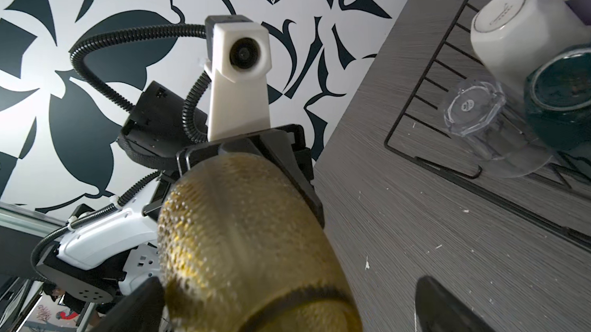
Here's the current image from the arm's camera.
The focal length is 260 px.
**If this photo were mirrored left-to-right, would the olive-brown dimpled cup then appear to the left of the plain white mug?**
no

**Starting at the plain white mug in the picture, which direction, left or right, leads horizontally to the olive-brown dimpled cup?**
left

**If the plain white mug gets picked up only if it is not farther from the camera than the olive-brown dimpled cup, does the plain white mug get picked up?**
no

